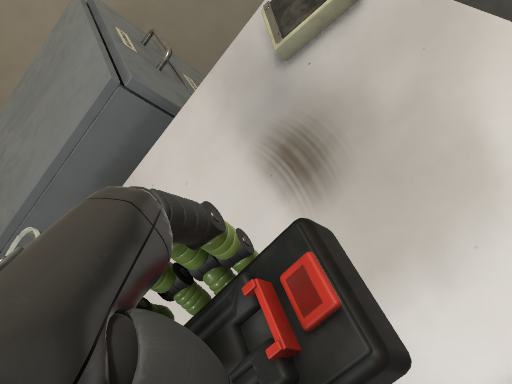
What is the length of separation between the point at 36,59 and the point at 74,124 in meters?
0.392

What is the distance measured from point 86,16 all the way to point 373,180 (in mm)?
614

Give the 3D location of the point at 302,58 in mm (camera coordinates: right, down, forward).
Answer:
(45, -128, 412)

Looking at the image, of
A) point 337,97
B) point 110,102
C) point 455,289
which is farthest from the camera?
point 110,102

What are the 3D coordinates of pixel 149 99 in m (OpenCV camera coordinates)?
(-0.142, -0.123, 0.572)

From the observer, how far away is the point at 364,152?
0.323m

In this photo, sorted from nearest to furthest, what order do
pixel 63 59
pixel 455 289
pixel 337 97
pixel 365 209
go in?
pixel 455 289
pixel 365 209
pixel 337 97
pixel 63 59

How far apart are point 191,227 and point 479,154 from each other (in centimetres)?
19.4

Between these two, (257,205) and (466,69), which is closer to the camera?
(466,69)

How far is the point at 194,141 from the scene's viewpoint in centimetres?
48.9

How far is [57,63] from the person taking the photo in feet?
2.383

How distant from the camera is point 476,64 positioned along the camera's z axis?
0.287 m

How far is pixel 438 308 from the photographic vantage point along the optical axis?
247mm

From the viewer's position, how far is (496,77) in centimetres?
27.4

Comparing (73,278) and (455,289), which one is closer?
(73,278)

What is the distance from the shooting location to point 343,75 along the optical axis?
0.367 m

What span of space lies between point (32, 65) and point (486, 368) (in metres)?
0.911

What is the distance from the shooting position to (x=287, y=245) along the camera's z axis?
0.181 m

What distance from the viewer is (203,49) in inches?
55.18

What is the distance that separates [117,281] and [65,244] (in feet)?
0.050

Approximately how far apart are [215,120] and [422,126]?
0.242 metres

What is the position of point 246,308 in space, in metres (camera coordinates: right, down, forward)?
(-0.004, 0.047, 0.173)

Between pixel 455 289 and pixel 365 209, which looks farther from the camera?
pixel 365 209
